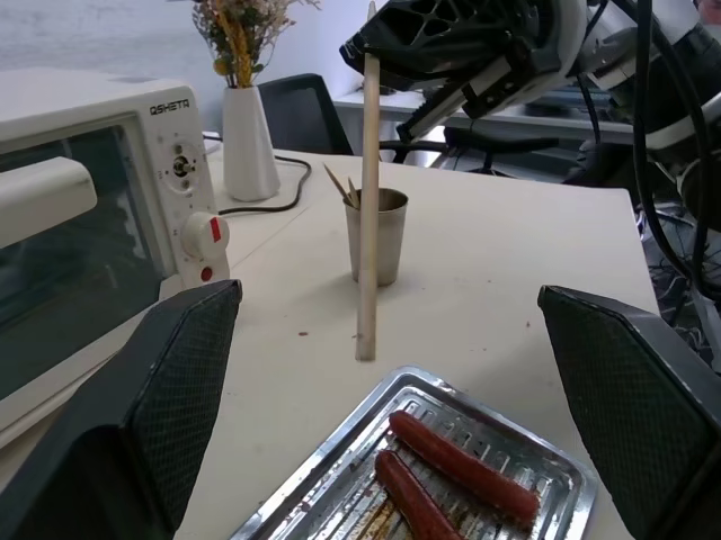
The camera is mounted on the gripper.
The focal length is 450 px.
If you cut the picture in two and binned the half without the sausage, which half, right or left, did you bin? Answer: left
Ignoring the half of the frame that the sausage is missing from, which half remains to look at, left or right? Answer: right
